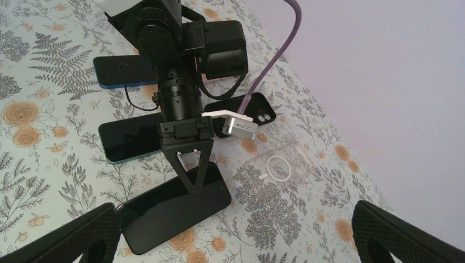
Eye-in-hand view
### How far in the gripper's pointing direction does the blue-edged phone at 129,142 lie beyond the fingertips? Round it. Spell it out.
Twenty-five centimetres

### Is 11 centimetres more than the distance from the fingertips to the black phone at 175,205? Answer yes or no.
No

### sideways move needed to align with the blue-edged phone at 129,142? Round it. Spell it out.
Seventeen centimetres to the left

